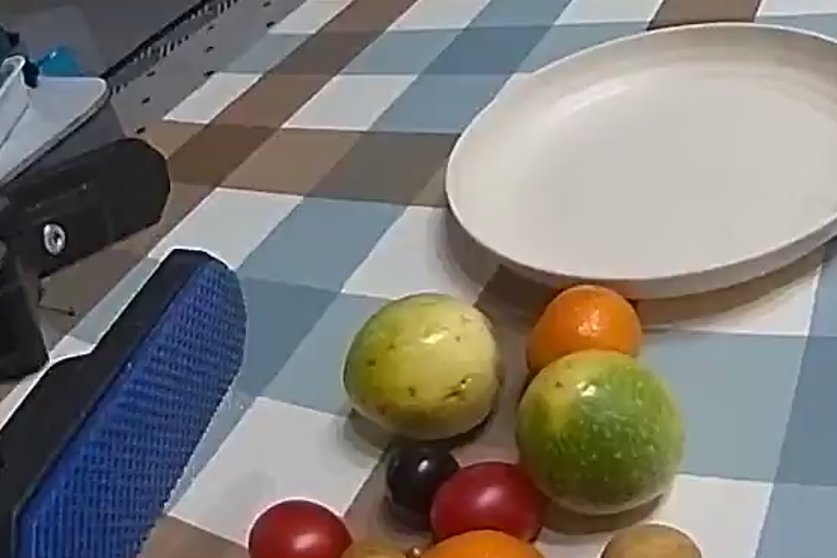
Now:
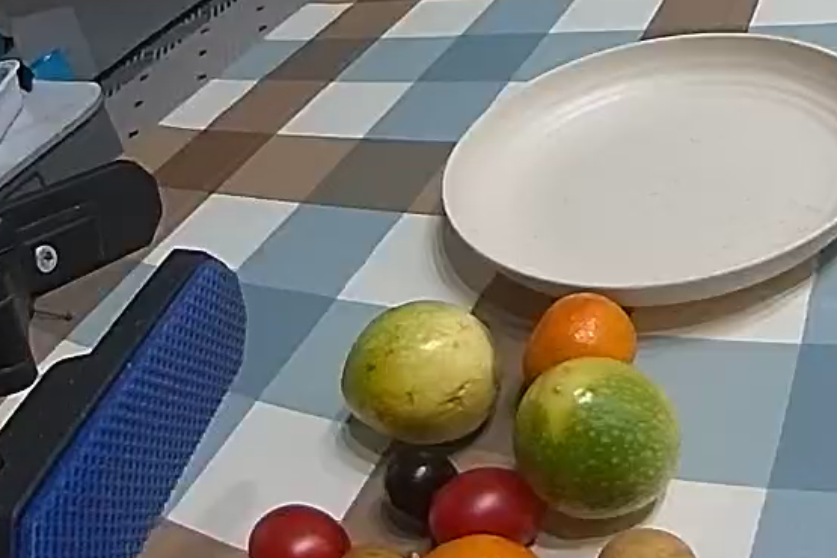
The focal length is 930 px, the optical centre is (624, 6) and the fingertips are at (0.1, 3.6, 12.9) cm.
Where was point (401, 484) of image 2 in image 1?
[403, 480]
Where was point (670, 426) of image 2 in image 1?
[674, 420]
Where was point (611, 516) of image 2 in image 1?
[614, 512]
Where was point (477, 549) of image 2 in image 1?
[478, 545]
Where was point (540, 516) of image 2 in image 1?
[543, 512]
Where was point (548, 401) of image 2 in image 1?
[550, 395]
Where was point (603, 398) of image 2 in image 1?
[606, 392]
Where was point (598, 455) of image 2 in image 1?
[600, 450]
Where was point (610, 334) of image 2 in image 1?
[613, 326]
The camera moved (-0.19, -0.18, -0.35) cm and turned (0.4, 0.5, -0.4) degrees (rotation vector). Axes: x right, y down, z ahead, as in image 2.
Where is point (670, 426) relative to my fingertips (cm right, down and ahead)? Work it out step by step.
Match in image 1: (674, 420)
Lens distortion: too large to triangulate
Depth ≈ 24.0 cm
Right of the camera ≈ 1.3 cm
Down from the camera ≈ 11.7 cm
From the fingertips = (right, down, depth) - fingertips = (1.3, 11.7, 24.0) - (0.1, 3.6, 12.9) = (1.2, 8.1, 11.1) cm
Between the fingers? no
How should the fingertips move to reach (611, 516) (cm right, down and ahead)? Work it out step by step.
Match in image 1: (614, 512)
Lens distortion: too large to triangulate
Depth ≈ 23.2 cm
Right of the camera ≈ -0.4 cm
Down from the camera ≈ 14.3 cm
From the fingertips = (right, down, depth) - fingertips = (-0.4, 14.3, 23.2) - (0.1, 3.6, 12.9) = (-0.5, 10.7, 10.3) cm
Between the fingers? no
